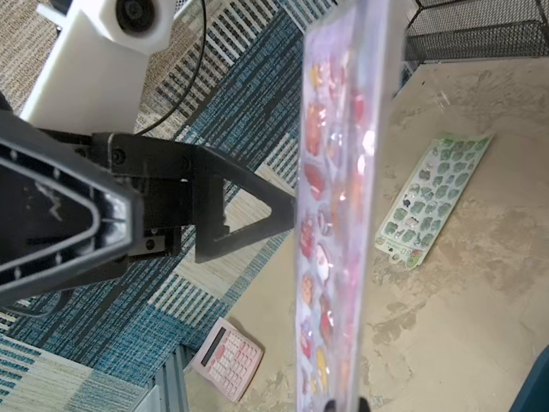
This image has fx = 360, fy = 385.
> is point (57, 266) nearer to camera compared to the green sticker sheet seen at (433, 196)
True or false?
true
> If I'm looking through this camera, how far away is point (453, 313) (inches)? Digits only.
13.4
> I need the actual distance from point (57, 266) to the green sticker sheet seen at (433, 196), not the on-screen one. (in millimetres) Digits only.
421
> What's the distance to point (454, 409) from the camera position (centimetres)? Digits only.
29.1
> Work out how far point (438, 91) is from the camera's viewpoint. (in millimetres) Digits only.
576
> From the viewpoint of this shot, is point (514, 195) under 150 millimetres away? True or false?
false
